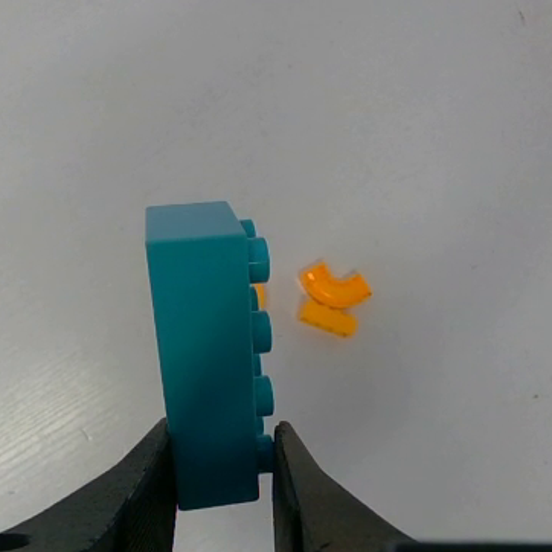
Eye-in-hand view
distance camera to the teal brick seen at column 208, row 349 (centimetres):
12.1
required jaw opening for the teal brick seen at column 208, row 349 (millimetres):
24
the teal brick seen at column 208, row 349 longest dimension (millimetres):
68
